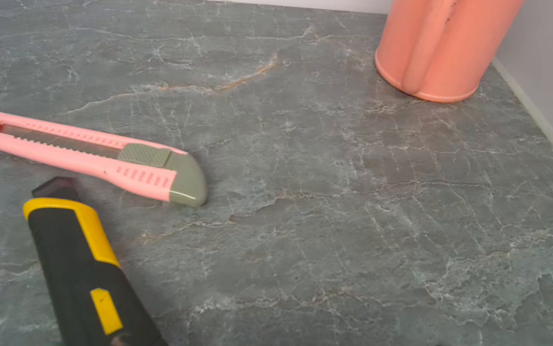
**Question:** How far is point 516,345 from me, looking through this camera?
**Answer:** About 16.6 centimeters.

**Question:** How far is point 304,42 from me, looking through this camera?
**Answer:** About 33.6 centimeters.

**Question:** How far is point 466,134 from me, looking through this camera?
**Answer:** About 26.2 centimeters.

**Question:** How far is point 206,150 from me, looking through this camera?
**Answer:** About 23.5 centimeters.

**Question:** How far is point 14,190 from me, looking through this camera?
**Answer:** About 20.4 centimeters.

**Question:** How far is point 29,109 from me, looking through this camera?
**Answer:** About 25.1 centimeters.

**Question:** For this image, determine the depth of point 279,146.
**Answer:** About 24.1 centimeters.

